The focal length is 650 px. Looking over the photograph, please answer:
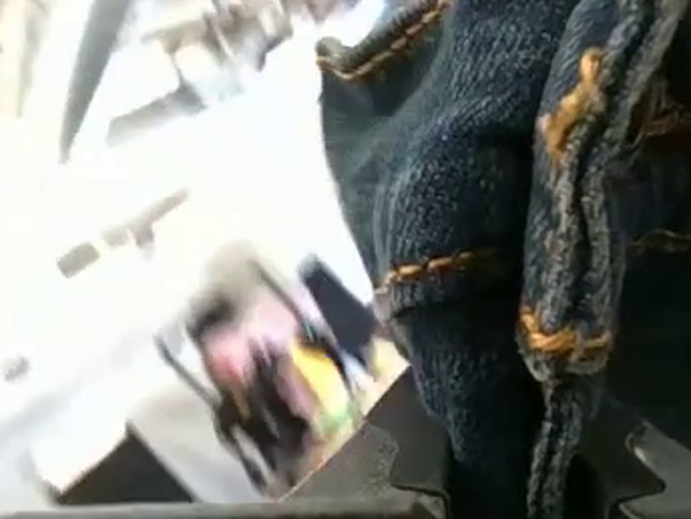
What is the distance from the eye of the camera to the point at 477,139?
2.91 inches

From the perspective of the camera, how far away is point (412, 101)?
8.6 cm

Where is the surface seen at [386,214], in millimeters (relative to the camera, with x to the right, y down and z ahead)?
(5, -6, 80)

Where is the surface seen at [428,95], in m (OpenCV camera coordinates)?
(0.011, -0.021, 0.082)

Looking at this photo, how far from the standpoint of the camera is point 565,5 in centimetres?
7.3

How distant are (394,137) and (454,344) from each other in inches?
1.13

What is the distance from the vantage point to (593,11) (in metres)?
0.07

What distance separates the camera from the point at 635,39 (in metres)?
0.07

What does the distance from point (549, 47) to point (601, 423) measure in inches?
1.73

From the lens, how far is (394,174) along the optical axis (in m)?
0.08

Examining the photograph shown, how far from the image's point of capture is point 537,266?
0.07 m

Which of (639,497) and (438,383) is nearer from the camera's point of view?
(639,497)

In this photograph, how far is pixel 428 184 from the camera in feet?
0.25

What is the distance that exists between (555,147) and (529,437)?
0.03m

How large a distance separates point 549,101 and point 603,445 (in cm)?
3.8

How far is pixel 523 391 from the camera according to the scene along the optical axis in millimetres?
74

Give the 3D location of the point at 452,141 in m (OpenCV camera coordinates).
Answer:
(0.013, -0.014, 0.075)
